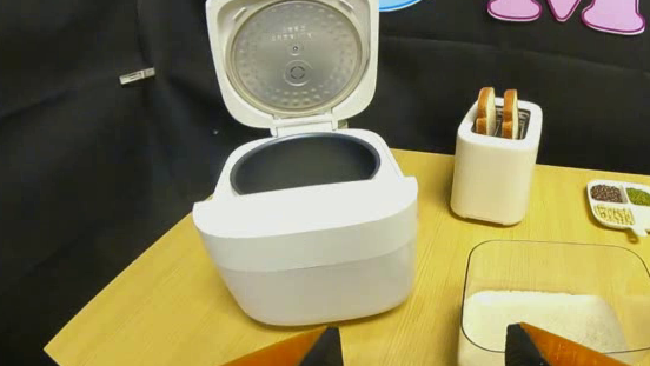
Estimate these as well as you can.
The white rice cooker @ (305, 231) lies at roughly 0.325 m from the camera.
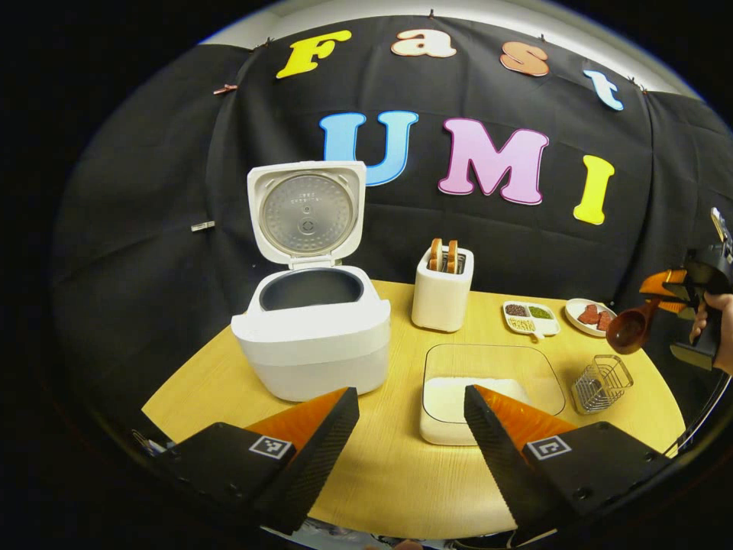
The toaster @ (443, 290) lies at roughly 0.485 m from the camera.
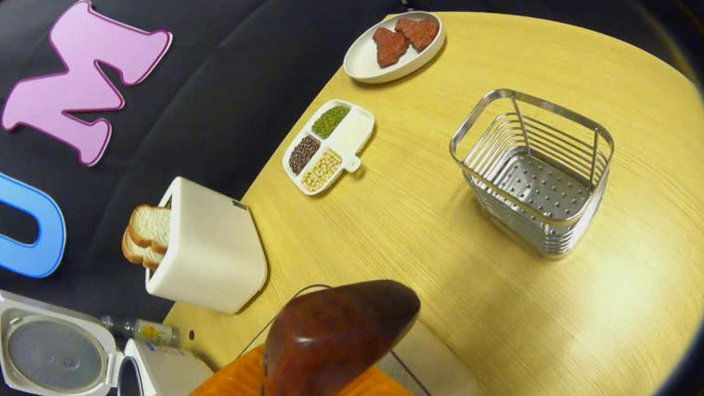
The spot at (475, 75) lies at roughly 0.328 m from the camera.
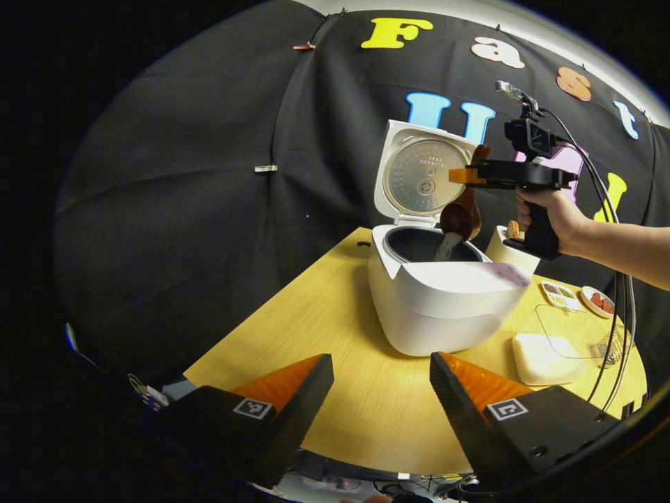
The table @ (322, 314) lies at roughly 0.421 m from the camera.
